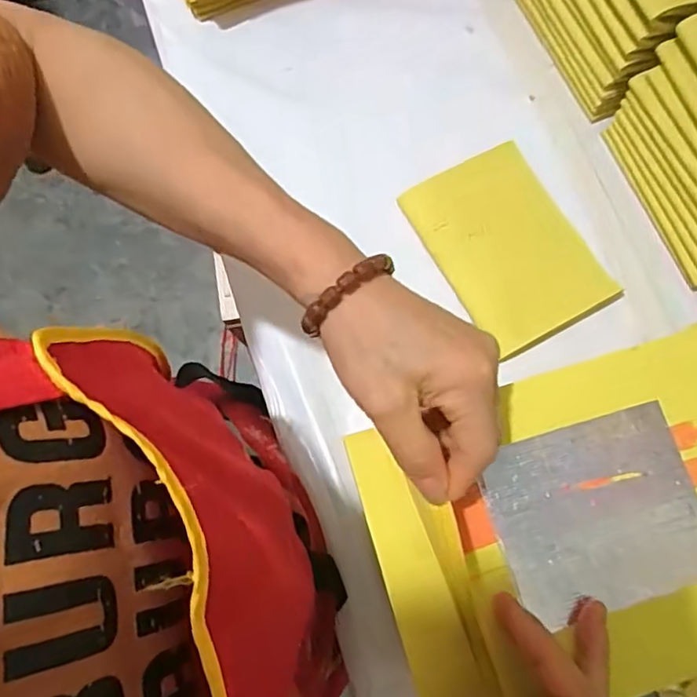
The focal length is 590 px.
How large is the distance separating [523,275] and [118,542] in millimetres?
378

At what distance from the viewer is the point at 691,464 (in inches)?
12.03

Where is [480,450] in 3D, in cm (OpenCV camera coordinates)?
(5.8, 4.5, 25.8)

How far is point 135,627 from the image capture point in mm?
180

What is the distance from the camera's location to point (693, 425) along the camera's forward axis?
12.17 inches

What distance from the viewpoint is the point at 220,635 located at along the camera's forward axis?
0.191 meters

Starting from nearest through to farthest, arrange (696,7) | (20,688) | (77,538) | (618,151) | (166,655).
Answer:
1. (20,688)
2. (77,538)
3. (166,655)
4. (696,7)
5. (618,151)

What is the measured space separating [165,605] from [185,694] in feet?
0.099

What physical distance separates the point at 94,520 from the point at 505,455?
206 millimetres

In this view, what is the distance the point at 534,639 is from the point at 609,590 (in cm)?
5.8

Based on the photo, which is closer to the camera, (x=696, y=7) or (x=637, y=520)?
(x=637, y=520)

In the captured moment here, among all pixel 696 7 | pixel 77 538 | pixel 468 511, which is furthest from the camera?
pixel 696 7

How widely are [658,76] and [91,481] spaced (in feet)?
1.610

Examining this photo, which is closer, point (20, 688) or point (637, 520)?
point (20, 688)

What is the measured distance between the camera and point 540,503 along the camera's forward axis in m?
0.304

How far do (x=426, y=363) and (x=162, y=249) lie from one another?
4.487ft

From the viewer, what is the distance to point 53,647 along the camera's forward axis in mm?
157

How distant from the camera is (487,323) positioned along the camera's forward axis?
18.18 inches

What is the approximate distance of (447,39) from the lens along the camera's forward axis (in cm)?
53.9

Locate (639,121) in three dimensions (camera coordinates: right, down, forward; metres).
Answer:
(0.236, -0.185, 0.479)

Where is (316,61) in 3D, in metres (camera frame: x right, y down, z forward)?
(-0.029, -0.264, 0.543)

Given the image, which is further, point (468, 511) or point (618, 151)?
point (618, 151)

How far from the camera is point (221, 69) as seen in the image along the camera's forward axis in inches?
22.14
